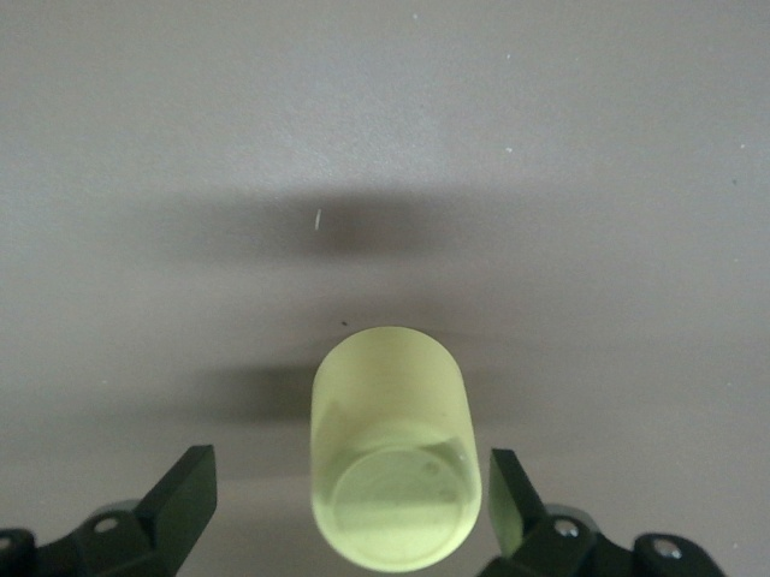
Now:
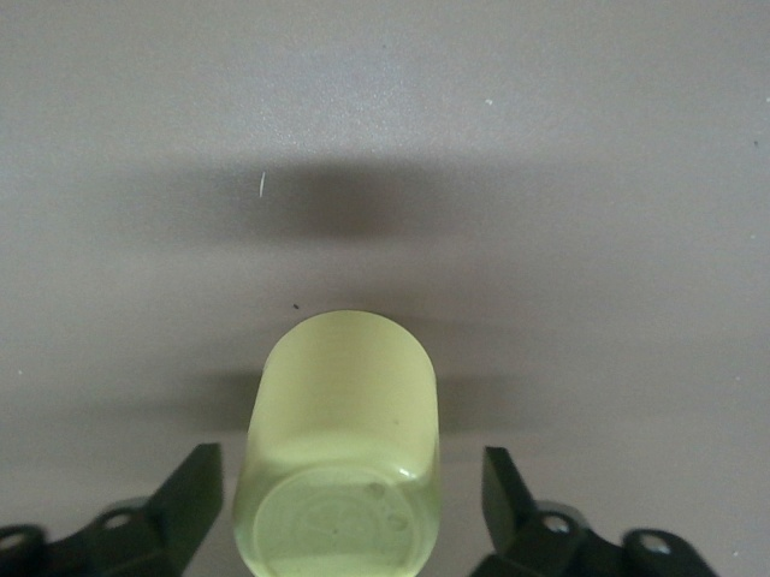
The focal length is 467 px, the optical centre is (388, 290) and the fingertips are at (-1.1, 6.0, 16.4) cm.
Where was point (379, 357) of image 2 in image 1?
[421, 364]
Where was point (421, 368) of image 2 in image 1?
[453, 372]
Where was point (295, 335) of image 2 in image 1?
[346, 348]
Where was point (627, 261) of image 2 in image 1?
[628, 281]
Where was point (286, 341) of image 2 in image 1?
[338, 353]
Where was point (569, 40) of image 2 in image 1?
[575, 99]
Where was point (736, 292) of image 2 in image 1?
[725, 308]
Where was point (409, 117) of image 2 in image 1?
[443, 163]
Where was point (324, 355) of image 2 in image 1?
[376, 363]
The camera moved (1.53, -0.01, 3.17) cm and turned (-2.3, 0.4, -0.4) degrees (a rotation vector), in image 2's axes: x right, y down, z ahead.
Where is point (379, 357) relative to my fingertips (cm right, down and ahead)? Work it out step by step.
Same point in image 1: (421, 364)
Lens distortion: small
Corrected for the turn = (421, 364) rotated by (2.3, -0.4, 0.4) degrees = (417, 345)
Parallax in x = 417 - 379 = 38 px
Pixels from centre = 417 - 388 = 29 px
Depth = (focal length * move right - pixels from centre * move ahead) / parallax = (467 * 1.53 - 29 * 3.17) / 38 = (714.51 - 91.93) / 38 = 622.58 / 38 = 16.4 cm
Right of the camera = (x - centre x) * depth / focal length = (379 - 388) * 16.4 / 467 = -0.3 cm
Down from the camera = (y - centre y) * depth / focal length = (357 - 290) * 16.4 / 467 = 2.4 cm
From the fingertips = (right, down, depth) - fingertips = (-0.3, 2.4, 16.4) - (-1.1, 6.0, 16.4) = (0.8, -3.6, 0.0) cm
Between the fingers? no
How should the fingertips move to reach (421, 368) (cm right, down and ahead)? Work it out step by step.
Same point in image 1: (453, 372)
Lens distortion: small
Corrected for the turn = (453, 372) rotated by (2.3, -0.4, 0.4) degrees = (449, 353)
Parallax in x = 449 - 421 = 28 px
Pixels from centre = 449 - 388 = 61 px
Depth = (focal length * move right - pixels from centre * move ahead) / parallax = (467 * 1.53 - 61 * 3.17) / 28 = (714.51 - 193.37) / 28 = 521.14 / 28 = 18.6 cm
Right of the camera = (x - centre x) * depth / focal length = (421 - 388) * 18.6 / 467 = 1.3 cm
Down from the camera = (y - centre y) * depth / focal length = (368 - 290) * 18.6 / 467 = 3.1 cm
From the fingertips = (right, down, depth) - fingertips = (1.3, 3.1, 18.6) - (-1.1, 6.0, 16.4) = (2.4, -2.9, 2.2) cm
Between the fingers? no
